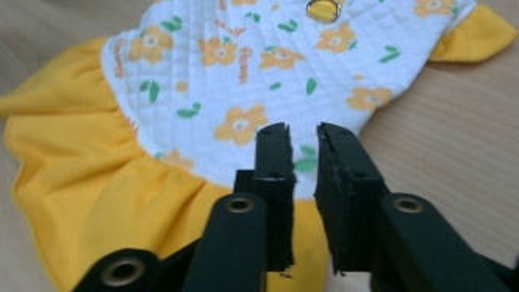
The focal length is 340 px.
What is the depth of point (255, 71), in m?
0.212
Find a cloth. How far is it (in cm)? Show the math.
Pixel: (136, 117)
Edge pixels: (49, 272), (475, 0)
Size in the image = √((475 - 49)² + (272 - 0)²) = 505 px
Real size ≈ 30.4 cm
Depth = focal length × real size / size in the image = 340 × 30.4 / 505 = 20.5 cm
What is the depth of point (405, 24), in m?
0.226
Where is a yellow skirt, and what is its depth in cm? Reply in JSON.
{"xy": [107, 200], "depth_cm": 17.1}
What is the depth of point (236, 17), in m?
0.254
